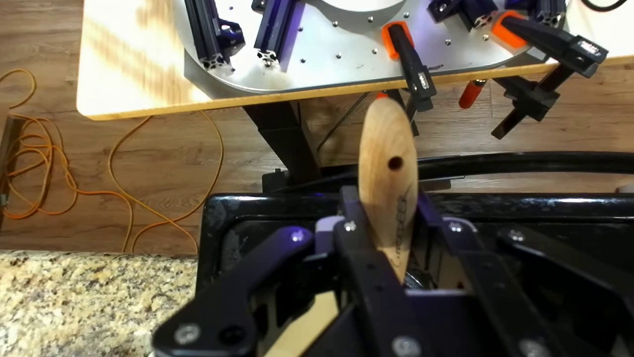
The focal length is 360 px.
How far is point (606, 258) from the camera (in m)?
0.322
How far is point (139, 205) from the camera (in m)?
1.332
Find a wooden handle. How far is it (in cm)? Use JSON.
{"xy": [388, 169], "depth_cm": 13.8}
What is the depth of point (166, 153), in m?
1.369
